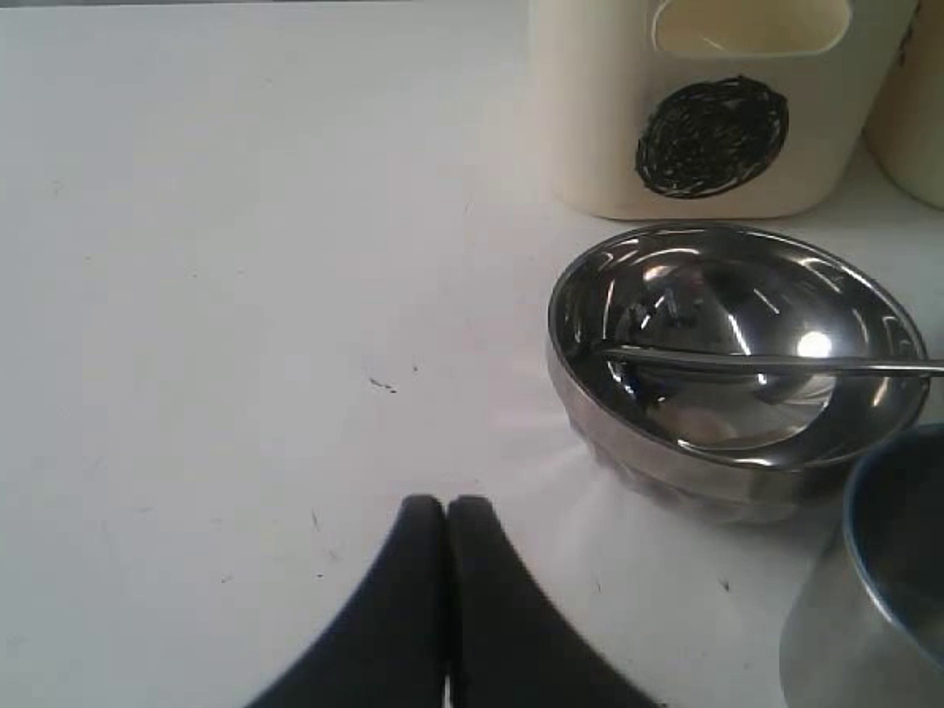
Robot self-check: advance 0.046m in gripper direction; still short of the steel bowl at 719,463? yep
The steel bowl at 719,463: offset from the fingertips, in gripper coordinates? 0.076m to the right, 0.033m down, 0.088m forward
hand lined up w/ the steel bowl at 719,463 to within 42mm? nope
